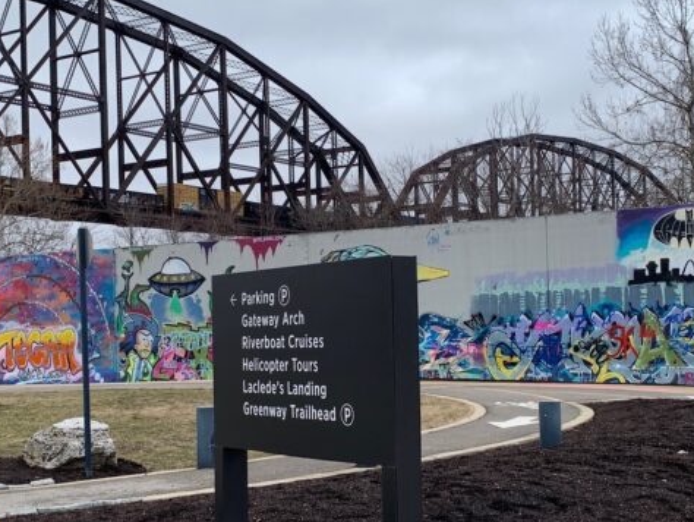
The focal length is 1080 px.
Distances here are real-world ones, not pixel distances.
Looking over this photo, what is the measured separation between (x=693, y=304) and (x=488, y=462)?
1559cm

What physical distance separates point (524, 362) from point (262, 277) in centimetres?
2084

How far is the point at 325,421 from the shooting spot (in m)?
6.09

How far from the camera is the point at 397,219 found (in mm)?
62882

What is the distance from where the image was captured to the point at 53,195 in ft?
170

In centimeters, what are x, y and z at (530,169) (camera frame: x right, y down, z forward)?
(947, -469, 5553)

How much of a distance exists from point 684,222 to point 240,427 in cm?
1962

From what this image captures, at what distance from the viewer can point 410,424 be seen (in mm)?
5621

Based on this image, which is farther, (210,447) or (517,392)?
(517,392)

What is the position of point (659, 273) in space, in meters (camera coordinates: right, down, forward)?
(7.24, 0.29, 24.77)

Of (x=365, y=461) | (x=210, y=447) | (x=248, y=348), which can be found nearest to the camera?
(x=365, y=461)

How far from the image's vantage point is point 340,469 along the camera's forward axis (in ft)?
36.6

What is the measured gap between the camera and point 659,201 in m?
48.0

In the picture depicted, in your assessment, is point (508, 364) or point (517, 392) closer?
point (517, 392)

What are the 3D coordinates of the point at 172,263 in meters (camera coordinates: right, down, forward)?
(-5.29, 0.08, 32.94)

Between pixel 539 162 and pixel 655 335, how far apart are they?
3151 cm

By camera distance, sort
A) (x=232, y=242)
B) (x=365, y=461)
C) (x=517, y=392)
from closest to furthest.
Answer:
(x=365, y=461) → (x=517, y=392) → (x=232, y=242)

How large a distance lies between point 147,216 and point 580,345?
56186mm

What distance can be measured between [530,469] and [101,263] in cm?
2675

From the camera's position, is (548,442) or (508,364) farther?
(508,364)

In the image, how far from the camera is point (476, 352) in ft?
90.9

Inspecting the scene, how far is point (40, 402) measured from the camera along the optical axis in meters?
21.6

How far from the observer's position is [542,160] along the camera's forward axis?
57.6 metres
